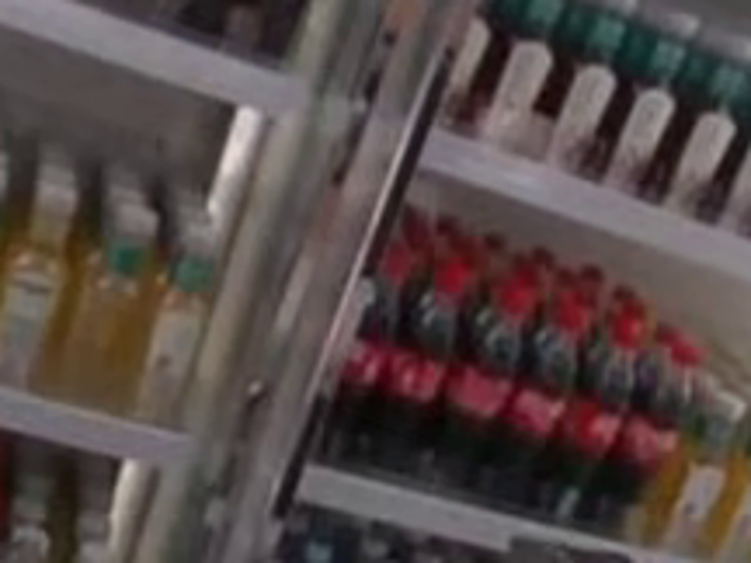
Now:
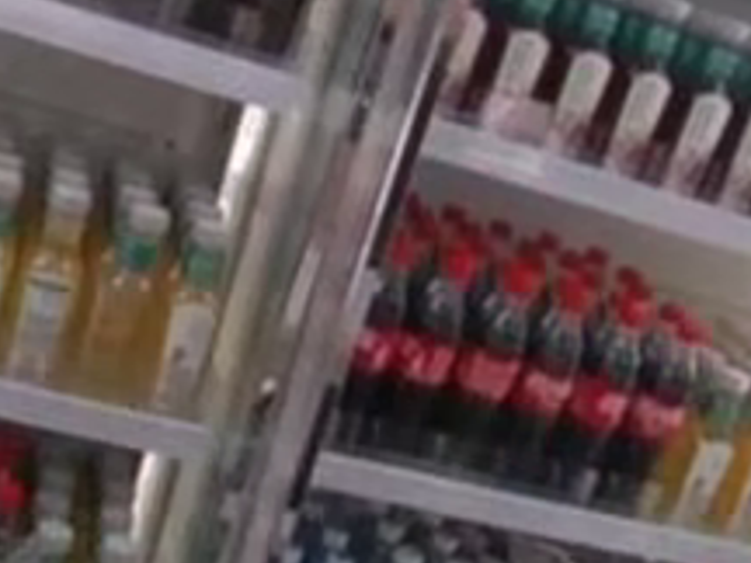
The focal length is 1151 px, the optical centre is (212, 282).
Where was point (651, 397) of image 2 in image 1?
[645, 420]
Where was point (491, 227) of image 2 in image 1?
[486, 241]
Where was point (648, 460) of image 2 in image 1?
[638, 483]
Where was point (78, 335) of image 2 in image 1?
[60, 338]
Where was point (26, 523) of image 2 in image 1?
[2, 529]
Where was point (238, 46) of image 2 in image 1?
[234, 47]
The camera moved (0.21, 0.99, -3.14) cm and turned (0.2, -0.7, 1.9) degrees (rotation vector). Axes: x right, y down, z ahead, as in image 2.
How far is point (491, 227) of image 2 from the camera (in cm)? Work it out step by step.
In image 1: (486, 241)
Lens distortion: small
Without the rotation = (486, 241) rotated by (-0.2, 0.7, -1.9) degrees = (499, 236)
Parallax in y = 236 - 227 = 9 px, too small to triangulate
Depth by eye ≈ 142.9 cm
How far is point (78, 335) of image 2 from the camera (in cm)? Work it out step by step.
In image 1: (60, 338)
Lens distortion: small
Without the rotation = (60, 338) rotated by (-0.2, 0.7, -1.9) degrees = (76, 347)
Parallax in y = 347 - 335 = 12 px
Pixels from centre = 347 - 282 = 65 px
Depth = (focal length · move down - pixels from centre · move ahead) / parallax = (1151 · 0.99 - 65 · (-3.14)) / 12 = (1139.49 - (-204.1)) / 12 = 1343.59 / 12 = 112.0 cm
